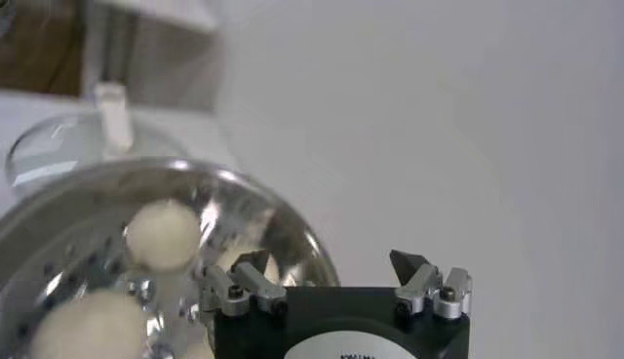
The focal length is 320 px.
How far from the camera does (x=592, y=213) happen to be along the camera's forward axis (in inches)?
12.04

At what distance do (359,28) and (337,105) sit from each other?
0.410ft

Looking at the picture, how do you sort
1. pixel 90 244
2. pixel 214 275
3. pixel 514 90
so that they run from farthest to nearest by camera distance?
pixel 514 90 > pixel 90 244 > pixel 214 275

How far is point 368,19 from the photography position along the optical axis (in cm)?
49.2

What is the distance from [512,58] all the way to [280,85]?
0.416 meters

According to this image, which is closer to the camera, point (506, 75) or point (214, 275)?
point (214, 275)

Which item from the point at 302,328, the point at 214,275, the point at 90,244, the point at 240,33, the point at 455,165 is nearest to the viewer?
the point at 302,328

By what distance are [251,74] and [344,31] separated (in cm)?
25.9

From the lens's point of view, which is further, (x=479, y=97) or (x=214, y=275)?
(x=479, y=97)

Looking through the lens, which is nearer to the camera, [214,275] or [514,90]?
[214,275]

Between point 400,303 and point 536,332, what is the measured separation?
30.0 centimetres

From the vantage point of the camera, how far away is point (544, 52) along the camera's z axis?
33.0 cm

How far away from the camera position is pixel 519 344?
1.172ft

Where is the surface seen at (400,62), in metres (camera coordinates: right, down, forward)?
(0.121, -0.168, 0.454)

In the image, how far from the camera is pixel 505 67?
1.159 feet

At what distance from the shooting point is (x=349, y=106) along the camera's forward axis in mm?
530

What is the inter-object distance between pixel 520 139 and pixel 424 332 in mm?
296

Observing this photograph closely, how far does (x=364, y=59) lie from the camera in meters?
0.502

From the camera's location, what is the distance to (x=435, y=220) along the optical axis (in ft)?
1.400

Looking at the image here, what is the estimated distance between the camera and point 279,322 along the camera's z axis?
141 mm

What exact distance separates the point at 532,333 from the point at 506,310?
0.031 metres

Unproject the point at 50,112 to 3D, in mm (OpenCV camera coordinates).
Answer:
(-416, -107, 496)

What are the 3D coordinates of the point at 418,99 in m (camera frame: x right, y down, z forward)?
(0.141, -0.110, 0.435)
